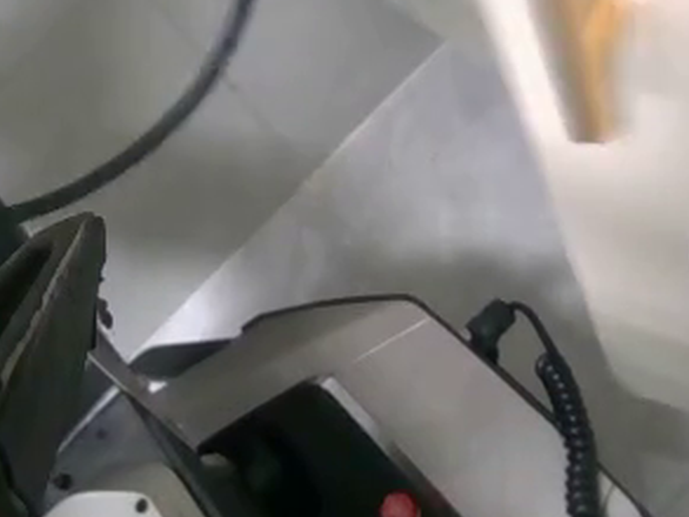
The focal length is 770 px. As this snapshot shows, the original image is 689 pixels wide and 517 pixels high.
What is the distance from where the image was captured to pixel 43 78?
2.301ft

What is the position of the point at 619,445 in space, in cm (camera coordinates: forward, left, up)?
(73.4, -26.4, -17.9)

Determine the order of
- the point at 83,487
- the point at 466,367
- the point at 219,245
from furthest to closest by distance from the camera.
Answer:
1. the point at 219,245
2. the point at 466,367
3. the point at 83,487

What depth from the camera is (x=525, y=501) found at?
63.6cm

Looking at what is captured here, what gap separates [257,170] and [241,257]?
0.13 metres

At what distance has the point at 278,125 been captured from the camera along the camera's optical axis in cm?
89.0

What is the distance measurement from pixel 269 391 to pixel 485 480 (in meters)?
0.21

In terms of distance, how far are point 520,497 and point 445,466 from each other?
2.62 inches

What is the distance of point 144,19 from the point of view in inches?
28.23

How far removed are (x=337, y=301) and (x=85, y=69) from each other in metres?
0.32

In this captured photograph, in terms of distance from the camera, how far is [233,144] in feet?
2.86

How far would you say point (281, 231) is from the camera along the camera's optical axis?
0.96 m

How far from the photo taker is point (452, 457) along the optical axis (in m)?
0.66

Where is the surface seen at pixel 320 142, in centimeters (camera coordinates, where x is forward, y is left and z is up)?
(94.4, 2.8, 14.3)

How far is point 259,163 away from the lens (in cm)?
91.0

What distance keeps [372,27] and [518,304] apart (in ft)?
1.18

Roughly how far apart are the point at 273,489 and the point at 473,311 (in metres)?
0.29

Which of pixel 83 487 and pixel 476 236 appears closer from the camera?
pixel 83 487

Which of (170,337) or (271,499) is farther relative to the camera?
(170,337)

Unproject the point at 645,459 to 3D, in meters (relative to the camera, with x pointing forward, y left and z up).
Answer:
(0.722, -0.284, -0.190)

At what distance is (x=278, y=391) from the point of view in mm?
714

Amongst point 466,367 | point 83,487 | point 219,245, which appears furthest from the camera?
point 219,245
